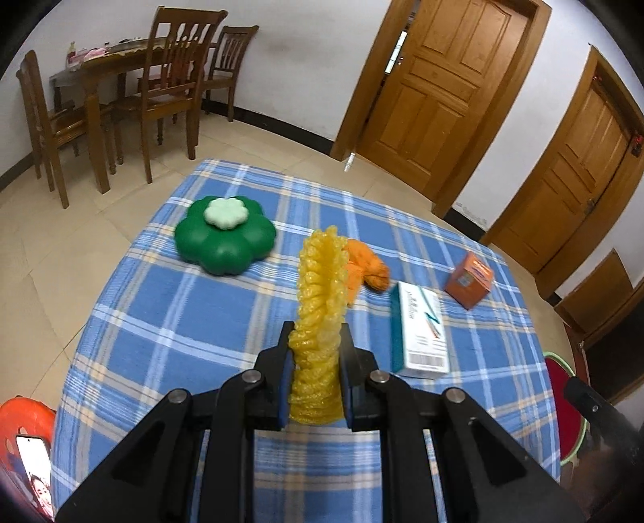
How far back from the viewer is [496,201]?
1.390 m

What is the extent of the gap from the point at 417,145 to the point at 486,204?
27.17 inches

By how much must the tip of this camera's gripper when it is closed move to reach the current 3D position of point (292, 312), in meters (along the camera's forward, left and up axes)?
(0.070, 0.022, -0.004)

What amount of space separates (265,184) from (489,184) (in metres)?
1.682

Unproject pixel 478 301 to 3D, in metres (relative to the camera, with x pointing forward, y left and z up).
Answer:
(0.248, -0.188, -0.042)

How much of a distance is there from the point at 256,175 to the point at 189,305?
21.1 centimetres

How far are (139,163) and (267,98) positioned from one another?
1.118 m

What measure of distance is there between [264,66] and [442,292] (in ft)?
6.799

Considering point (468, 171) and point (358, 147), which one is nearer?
point (468, 171)

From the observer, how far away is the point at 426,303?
0.221m

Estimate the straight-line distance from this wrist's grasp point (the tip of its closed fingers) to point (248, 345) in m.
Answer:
0.069

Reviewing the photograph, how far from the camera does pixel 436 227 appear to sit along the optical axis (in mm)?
371

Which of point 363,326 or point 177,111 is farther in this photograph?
point 177,111

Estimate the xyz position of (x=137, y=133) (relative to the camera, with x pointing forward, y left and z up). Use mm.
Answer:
(1378, 1469, 1072)

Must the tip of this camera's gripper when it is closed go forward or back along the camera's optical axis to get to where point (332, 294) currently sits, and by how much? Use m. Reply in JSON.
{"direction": "back", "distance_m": 0.030}

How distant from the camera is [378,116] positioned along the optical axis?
1694 millimetres

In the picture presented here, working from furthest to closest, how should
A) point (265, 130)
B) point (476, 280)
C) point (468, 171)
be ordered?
point (265, 130) → point (468, 171) → point (476, 280)

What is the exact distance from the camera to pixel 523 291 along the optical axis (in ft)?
4.777

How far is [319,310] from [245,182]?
257 mm

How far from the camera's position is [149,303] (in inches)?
6.40

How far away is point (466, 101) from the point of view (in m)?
1.241

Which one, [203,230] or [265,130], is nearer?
[203,230]

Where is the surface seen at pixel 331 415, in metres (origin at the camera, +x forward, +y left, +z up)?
(0.091, -0.005, -0.063)

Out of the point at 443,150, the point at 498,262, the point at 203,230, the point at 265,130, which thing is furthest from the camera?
the point at 265,130

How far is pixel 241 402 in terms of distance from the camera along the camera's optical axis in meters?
0.060

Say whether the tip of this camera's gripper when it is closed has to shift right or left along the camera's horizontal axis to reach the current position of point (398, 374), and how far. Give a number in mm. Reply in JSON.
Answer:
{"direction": "right", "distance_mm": 65}

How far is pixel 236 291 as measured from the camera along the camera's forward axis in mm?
195
